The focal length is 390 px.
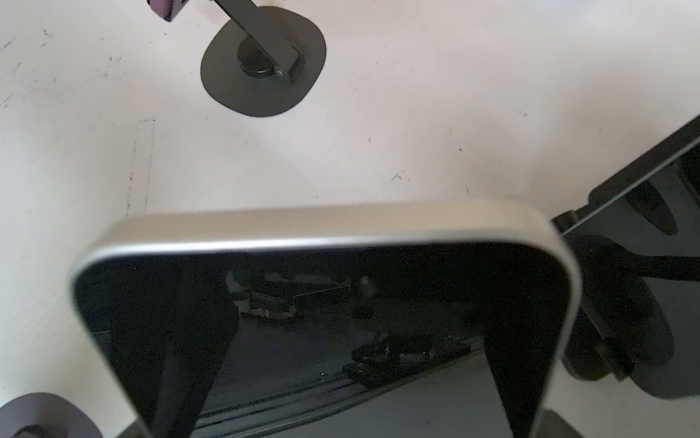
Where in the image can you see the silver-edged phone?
(321,330)

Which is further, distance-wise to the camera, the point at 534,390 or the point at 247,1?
the point at 247,1

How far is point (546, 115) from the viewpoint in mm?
240

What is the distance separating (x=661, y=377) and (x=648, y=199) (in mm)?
70

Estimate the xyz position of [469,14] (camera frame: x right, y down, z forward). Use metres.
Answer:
(0.083, -0.132, 0.267)

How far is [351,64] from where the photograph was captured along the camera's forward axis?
261mm

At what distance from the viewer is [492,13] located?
26.5 centimetres

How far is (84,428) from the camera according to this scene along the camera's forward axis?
0.206 m

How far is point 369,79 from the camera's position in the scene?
25.7cm

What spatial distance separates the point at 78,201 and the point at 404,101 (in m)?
0.214

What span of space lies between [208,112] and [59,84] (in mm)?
115

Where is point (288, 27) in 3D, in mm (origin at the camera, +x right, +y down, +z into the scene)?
(-43, -126, 273)

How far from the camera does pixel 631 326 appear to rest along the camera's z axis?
0.164 metres

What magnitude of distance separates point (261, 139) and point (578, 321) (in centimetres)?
19.9

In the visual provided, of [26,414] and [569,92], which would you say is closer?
[26,414]

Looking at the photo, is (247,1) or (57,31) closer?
(247,1)

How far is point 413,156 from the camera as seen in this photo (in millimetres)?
238

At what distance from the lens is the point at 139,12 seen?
0.290 metres
